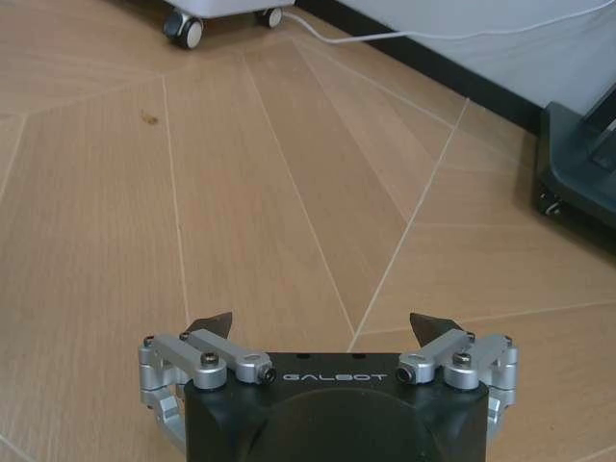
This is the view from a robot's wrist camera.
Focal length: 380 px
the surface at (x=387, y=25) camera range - 936 millimeters
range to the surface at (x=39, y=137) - 370 millimeters
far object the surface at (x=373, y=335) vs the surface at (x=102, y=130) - The surface at (x=102, y=130)
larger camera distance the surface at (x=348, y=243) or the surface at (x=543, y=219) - The surface at (x=543, y=219)
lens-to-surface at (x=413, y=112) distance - 748 millimeters
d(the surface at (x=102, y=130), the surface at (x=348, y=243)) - 297 millimeters
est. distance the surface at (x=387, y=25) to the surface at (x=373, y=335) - 872 millimeters
